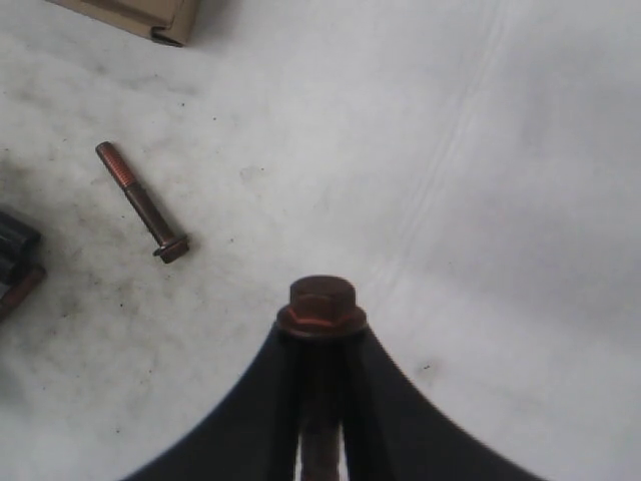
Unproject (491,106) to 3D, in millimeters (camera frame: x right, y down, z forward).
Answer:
(90, -59, 261)

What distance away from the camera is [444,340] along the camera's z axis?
284 mm

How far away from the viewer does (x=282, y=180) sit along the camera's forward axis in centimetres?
27.6

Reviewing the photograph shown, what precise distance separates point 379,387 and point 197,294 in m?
0.222

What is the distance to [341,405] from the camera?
0.108 m

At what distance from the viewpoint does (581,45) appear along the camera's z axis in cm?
25.2

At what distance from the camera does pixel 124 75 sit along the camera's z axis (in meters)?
0.272

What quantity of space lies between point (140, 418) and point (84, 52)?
0.715 ft

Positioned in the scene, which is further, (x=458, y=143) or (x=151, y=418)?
(x=151, y=418)

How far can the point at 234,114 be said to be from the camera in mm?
271

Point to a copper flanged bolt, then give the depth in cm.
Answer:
(321, 304), 10.6 cm

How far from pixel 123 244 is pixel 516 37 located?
24.4cm

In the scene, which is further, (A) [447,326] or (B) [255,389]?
(A) [447,326]

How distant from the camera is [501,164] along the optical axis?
0.266 m

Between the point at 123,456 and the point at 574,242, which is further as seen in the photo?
the point at 123,456

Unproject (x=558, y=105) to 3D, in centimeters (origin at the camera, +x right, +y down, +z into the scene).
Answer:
(12.4, -5.9, 25.8)

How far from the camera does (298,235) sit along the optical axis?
28.0 cm

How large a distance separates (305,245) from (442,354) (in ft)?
0.332
